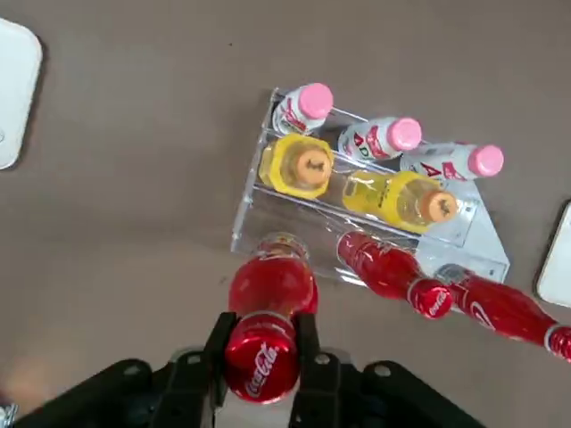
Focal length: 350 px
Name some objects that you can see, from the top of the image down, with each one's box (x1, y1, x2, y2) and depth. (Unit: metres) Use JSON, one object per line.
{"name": "white plastic object", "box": [0, 19, 43, 169], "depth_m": 0.518}
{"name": "white bottle pink cap", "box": [299, 83, 334, 119], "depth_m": 0.393}
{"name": "white plastic object", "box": [272, 83, 333, 135], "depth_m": 0.397}
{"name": "white plastic object", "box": [337, 117, 422, 161], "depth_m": 0.423}
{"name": "white bottle pink cap", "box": [386, 118, 422, 151], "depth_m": 0.412}
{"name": "yellow bottle", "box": [259, 134, 334, 199], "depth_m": 0.291}
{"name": "white plastic object", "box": [401, 142, 504, 181], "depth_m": 0.475}
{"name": "white bottle pink cap", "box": [468, 144, 504, 177], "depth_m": 0.432}
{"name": "yellow bottle", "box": [343, 170, 458, 234], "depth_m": 0.344}

